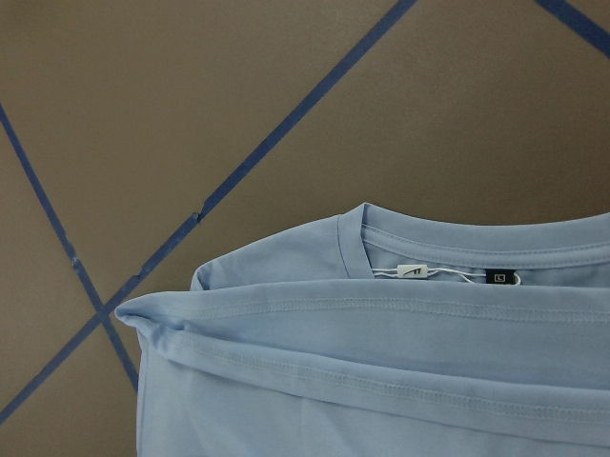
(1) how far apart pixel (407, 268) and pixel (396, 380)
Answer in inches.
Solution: approx. 2.7 inches
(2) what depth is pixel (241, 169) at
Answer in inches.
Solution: approx. 13.1 inches
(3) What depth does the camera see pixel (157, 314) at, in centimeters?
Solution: approx. 33.7 centimeters
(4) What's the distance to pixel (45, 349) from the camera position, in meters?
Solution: approx. 0.401 meters
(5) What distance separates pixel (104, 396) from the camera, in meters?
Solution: approx. 0.365 meters
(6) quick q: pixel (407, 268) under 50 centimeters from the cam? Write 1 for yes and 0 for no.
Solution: 1
